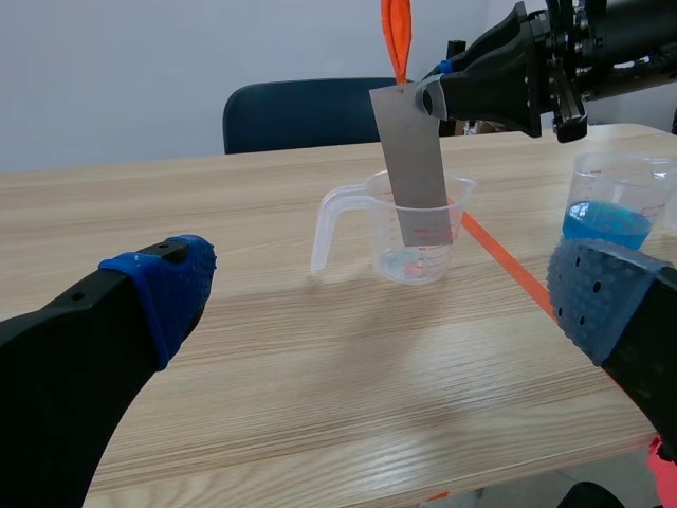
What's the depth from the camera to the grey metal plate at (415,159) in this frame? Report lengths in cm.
It's 30.9 cm away.

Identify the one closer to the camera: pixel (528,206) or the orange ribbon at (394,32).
The orange ribbon at (394,32) sits closer.

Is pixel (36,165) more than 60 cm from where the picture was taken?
yes

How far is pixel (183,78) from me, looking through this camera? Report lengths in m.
The depth is 1.161 m.

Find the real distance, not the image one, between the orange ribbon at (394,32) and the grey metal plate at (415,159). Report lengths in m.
The distance is about 0.090 m.

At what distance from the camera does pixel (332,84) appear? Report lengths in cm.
It's about 86.3 cm away.

